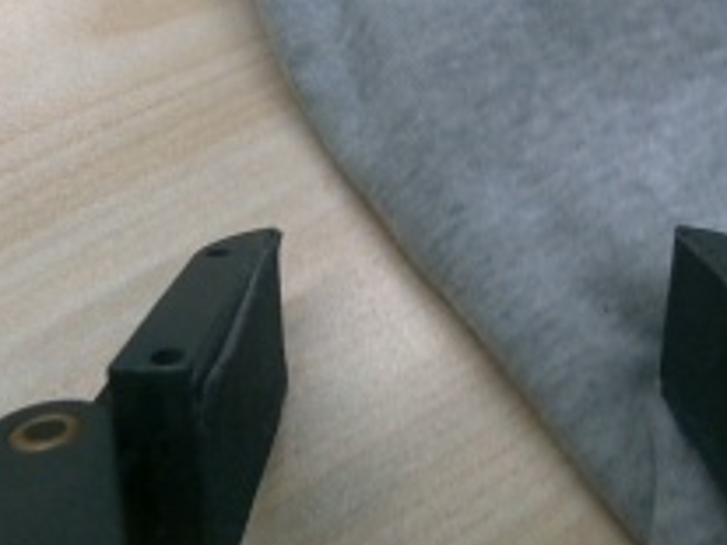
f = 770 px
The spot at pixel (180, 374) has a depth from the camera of 67 mm.
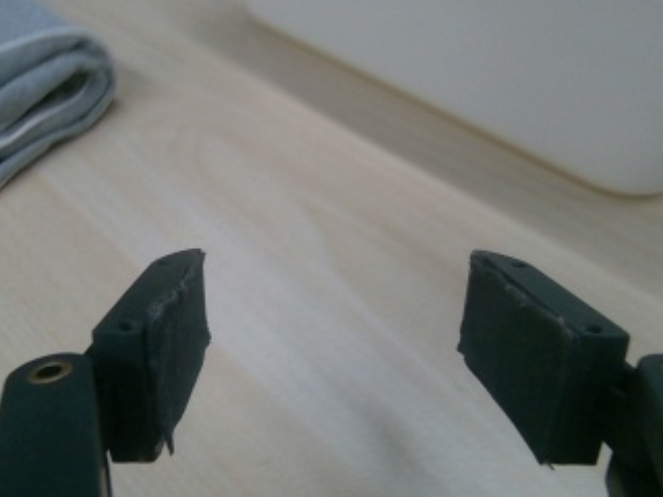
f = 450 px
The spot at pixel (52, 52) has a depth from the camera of 202 mm.
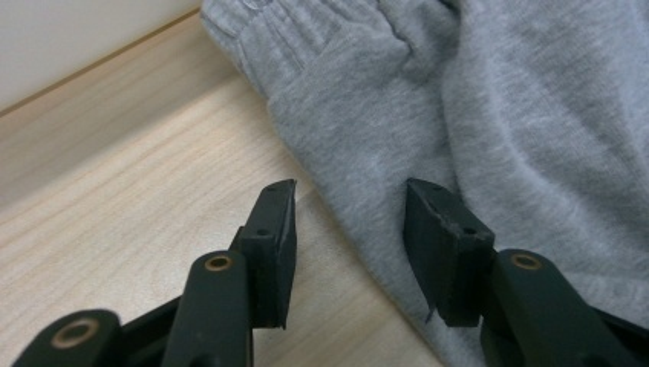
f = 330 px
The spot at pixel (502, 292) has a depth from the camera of 64 mm.
